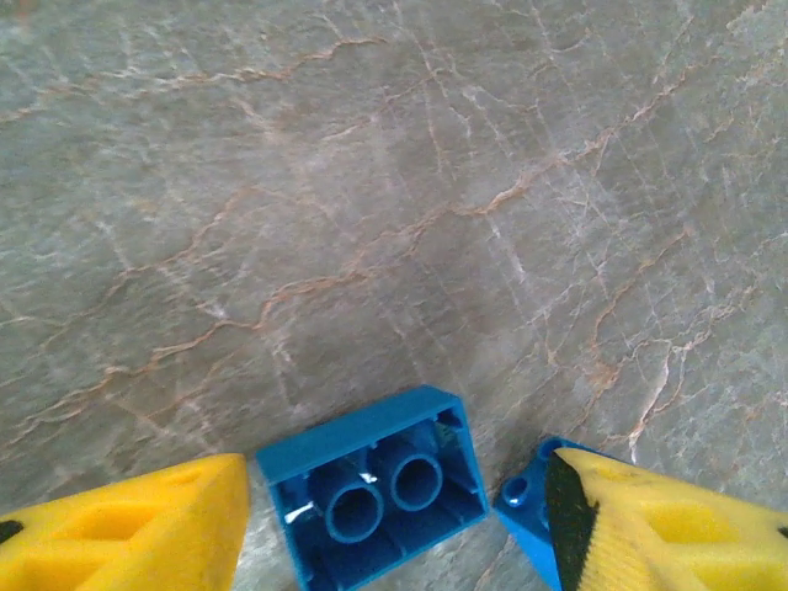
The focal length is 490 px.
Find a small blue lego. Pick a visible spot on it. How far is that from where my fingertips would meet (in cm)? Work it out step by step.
Where the fingertips would meet: at (394, 475), depth ≈ 9.4 cm
Small blue lego: at (378, 483), depth ≈ 11.4 cm
Ahead = object depth - fingertip depth = 11.4 - 9.4 = 2.0 cm
Right of the fingertips ≈ -0.3 cm
Down from the fingertips ≈ 0.9 cm
Total distance = √(ahead² + right² + down²) = √(2.0² + (-0.3)² + 0.9²) = 2.2 cm
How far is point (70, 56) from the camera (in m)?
0.103
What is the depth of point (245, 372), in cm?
11.8
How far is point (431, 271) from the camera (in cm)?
13.8
